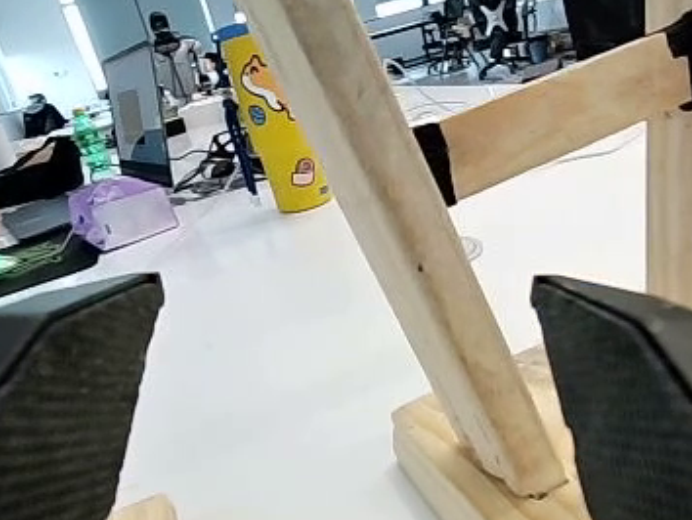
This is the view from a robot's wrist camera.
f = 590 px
**Question:** Depth to pixel column 489, row 415, please. Tell me briefly.
**Answer:** Roughly 6.8 in.

**Question:** For this image, determine the depth of pixel column 475, row 333. Answer in a sentence.
**Answer:** It's 6.5 in away.

**Question:** Depth of pixel column 434, row 464 from the viewer? Answer in a sentence.
**Answer:** Pixel column 434, row 464 sits about 8.2 in away.

**Question:** Please tell me the depth of pixel column 552, row 317 as seen from the camera. Tell me briefly.
**Answer:** Maybe 3.6 in.

**Question:** Please tell me the depth of pixel column 491, row 354 as seen from the camera. Tell me briefly.
**Answer:** Around 6.6 in.

**Question:** how far is it pixel column 434, row 464 to pixel column 475, row 333
Tell me briefly.
**Answer:** 2.6 in

**Question:** In terms of distance to the camera, which is greater: pixel column 143, row 204 or pixel column 147, row 88? Tell me briefly.
**Answer:** Pixel column 147, row 88, I'd say.

**Question:** What's the distance between pixel column 143, row 204 and pixel column 147, row 88? Tell me briefly.
**Answer:** approx 13.7 in

